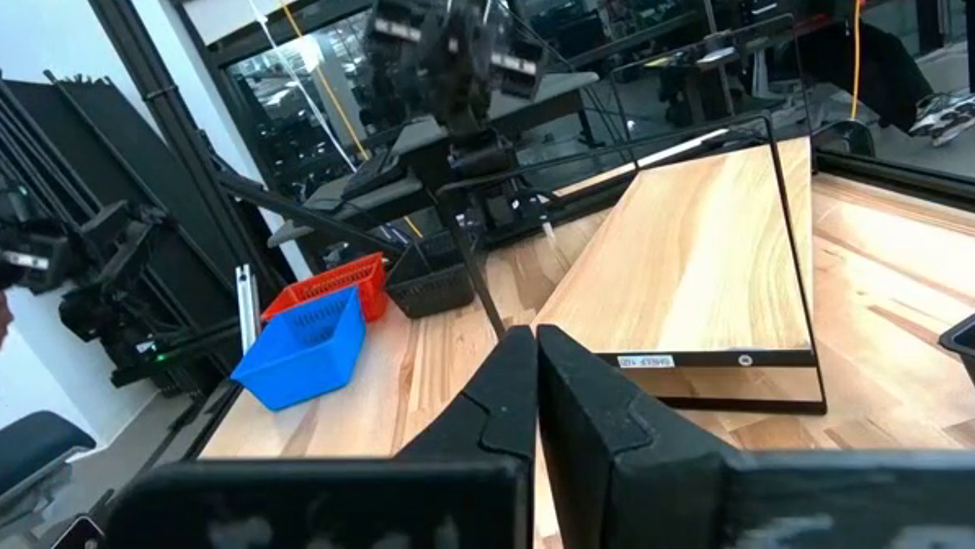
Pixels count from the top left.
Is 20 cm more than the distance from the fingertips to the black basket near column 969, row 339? no
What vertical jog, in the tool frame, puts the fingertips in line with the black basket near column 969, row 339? 6.3 cm down
